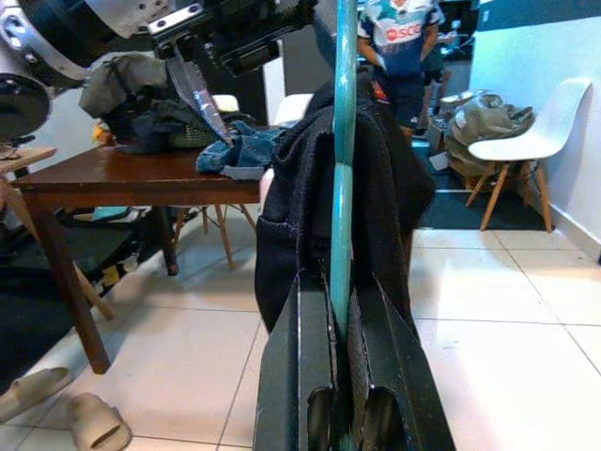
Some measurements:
How far from the camera would you say the point at (x=373, y=263) is? Reply in plain English. It's roughly 10.5 cm from the lens.
Need depth of the point at (x=316, y=305) from the camera. Reply in plain English. 8.0 cm from the camera.
What depth would a depth sensor at the camera report for the point at (x=77, y=311)? Reply in plain English. Close to 116.2 cm.
Can you tell if the point at (x=329, y=279) is closer to the camera than the point at (x=397, y=408)? no
Estimate the distance between the camera and the point at (x=332, y=256). Reply in plain English. The point at (x=332, y=256) sits about 8.6 cm away.
